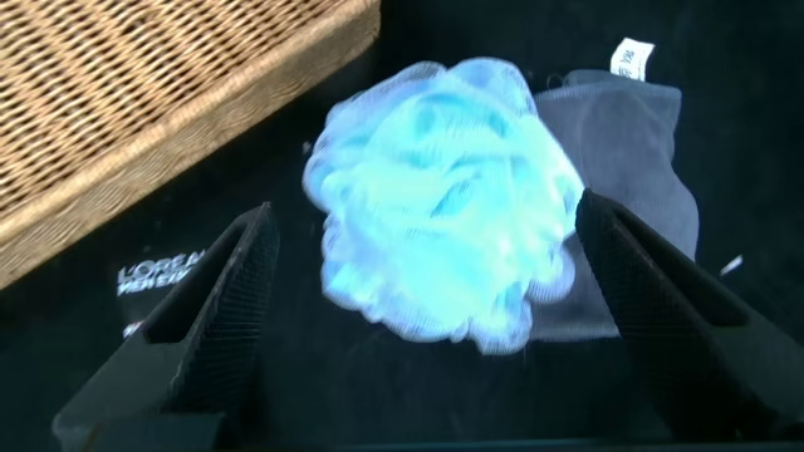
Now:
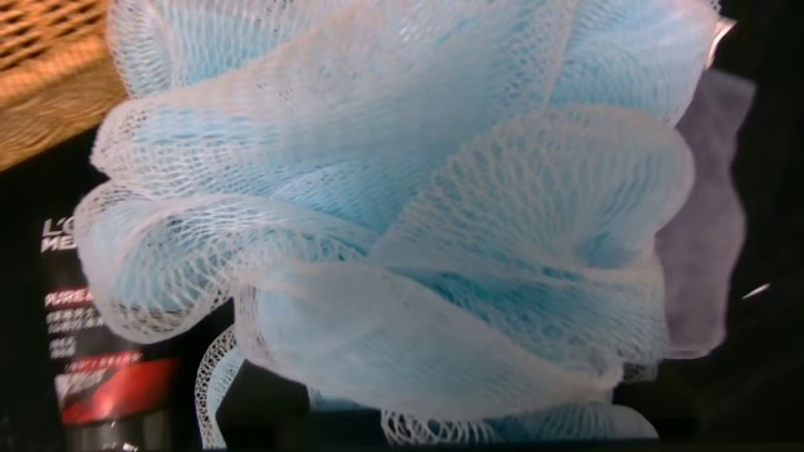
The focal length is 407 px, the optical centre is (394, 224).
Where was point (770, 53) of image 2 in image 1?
[689, 64]
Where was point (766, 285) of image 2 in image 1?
[739, 259]
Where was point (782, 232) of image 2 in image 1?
[740, 210]
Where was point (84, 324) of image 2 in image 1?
hidden
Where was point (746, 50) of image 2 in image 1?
[668, 65]
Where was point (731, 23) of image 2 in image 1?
[650, 46]
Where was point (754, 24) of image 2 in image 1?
[669, 44]
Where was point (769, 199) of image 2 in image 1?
[721, 182]
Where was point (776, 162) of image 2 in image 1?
[719, 151]
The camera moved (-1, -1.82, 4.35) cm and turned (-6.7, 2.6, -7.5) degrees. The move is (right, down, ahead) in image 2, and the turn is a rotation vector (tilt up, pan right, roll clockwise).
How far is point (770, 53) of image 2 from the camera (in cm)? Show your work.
In image 1: (689, 64)
Lens distortion: small
Without the rotation = (689, 64) rotated by (6.7, -2.6, 7.5) degrees = (696, 53)
Parallax in x = 696 − 770 = -74 px
Pixels from centre = 696 − 394 = 302 px
Depth = (focal length × move right − pixels from centre × move ahead) / parallax = (407 × (-1) − 302 × 4.35) / (-74) = (-407 − 1313.7) / (-74) = -1720.7 / (-74) = 23.3 cm
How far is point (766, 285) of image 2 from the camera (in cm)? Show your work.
In image 1: (739, 259)
Lens distortion: small
Without the rotation = (739, 259) rotated by (6.7, -2.6, 7.5) degrees = (701, 253)
Parallax in x = 701 − 766 = -65 px
Pixels from centre = 701 − 394 = 307 px
Depth = (focal length × move right − pixels from centre × move ahead) / parallax = (407 × (-1) − 307 × 4.35) / (-65) = (-407 − 1335.45) / (-65) = -1742.45 / (-65) = 26.8 cm
